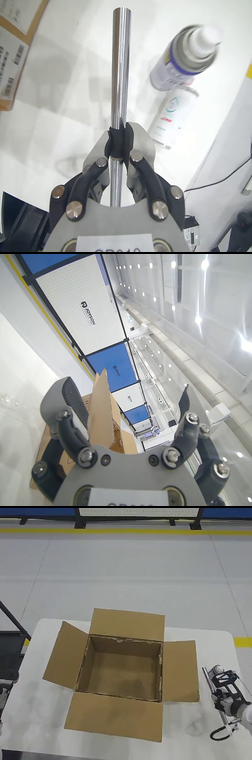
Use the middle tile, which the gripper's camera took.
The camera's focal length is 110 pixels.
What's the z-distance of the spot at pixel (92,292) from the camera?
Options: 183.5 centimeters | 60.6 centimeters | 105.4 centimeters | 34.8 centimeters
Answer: 183.5 centimeters
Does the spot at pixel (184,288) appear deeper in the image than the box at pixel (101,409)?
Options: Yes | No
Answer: Yes
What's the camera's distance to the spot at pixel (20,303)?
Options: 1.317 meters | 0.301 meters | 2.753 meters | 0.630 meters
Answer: 1.317 meters
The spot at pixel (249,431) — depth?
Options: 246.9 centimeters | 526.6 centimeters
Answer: 526.6 centimeters
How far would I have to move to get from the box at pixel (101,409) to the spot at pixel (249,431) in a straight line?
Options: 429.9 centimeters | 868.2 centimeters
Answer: 868.2 centimeters
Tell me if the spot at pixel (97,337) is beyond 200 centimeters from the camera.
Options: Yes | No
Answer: Yes
